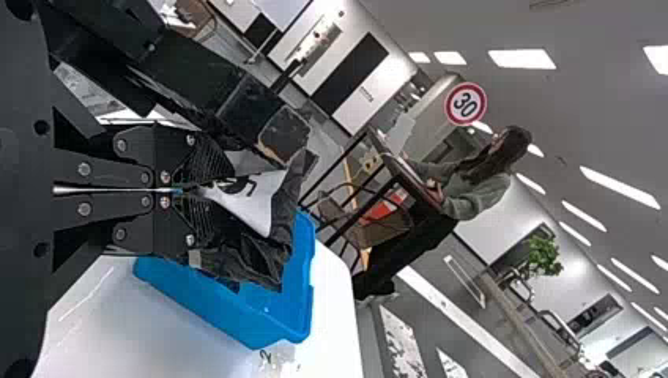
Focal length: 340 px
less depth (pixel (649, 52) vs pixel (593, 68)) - Pixel (649, 52).
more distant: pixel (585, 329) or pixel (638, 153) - Pixel (585, 329).
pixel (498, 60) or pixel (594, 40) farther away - Pixel (498, 60).
